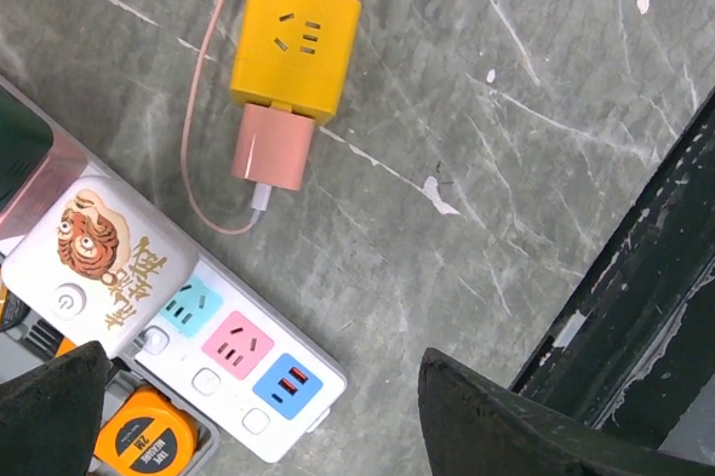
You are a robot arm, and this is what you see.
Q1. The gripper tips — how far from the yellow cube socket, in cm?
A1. About 19.3 centimetres.

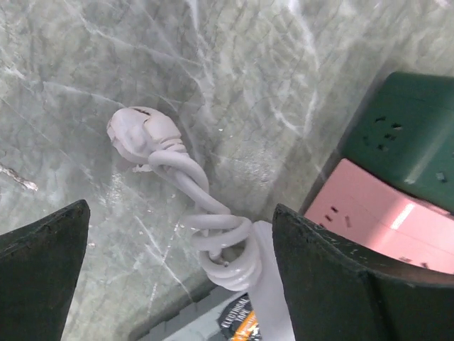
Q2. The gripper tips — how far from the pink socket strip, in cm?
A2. About 9.9 centimetres.

